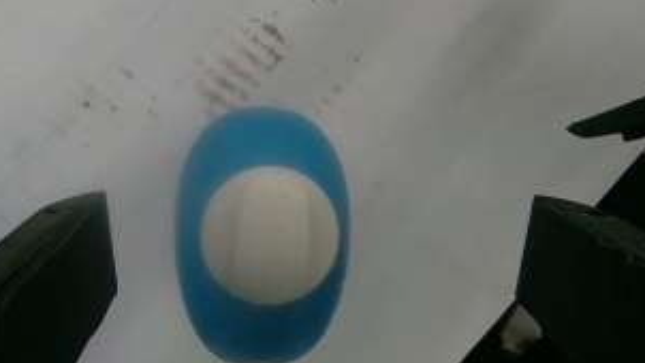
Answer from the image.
The white cap width? A rough figure will do. Answer in a sentence. Answer: The real width of the white cap is roughly 3 cm.
i need the depth for the white cap
A rough figure will do. Answer in a sentence. Answer: The camera is separated from the white cap by 10 cm.
